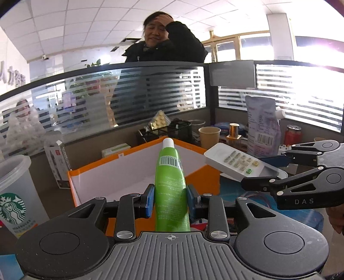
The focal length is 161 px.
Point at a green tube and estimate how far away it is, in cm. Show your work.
Location: (170, 185)
Opposite edges: (154, 185), (186, 185)
Span in the image = 186 - 154 = 32 px
Physical span ≈ 3.0 cm
Distance from the camera = focal length × physical span / span in the image = 161 × 3.0 / 32 = 15.1 cm
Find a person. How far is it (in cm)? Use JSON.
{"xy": [165, 43], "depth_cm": 70.5}
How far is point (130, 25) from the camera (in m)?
2.86
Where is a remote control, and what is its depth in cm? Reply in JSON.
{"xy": [238, 161], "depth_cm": 21.9}
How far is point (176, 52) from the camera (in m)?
0.66
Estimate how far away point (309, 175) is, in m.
0.12
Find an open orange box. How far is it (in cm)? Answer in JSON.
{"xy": [137, 170], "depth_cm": 43.1}
